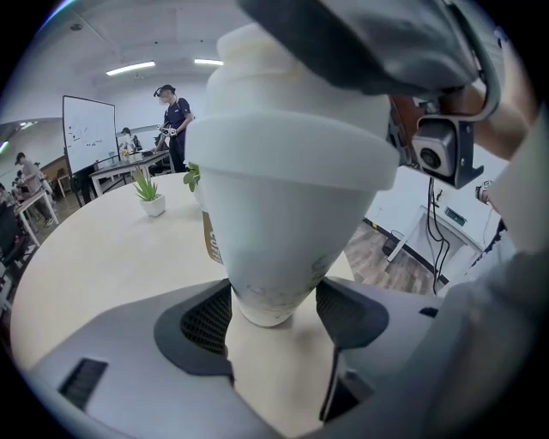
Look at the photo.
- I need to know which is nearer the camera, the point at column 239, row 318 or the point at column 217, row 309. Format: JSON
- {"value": "point at column 217, row 309"}
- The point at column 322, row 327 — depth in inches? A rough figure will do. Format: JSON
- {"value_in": 5}
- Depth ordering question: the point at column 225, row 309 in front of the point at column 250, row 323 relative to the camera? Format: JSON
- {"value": true}
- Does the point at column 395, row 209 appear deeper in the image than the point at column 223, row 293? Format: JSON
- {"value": true}
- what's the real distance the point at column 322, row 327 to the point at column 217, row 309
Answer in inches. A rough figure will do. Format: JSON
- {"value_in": 5}
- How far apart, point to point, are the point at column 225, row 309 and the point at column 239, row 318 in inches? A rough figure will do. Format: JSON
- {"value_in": 3}
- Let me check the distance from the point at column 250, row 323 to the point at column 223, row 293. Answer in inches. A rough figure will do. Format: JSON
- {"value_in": 4}
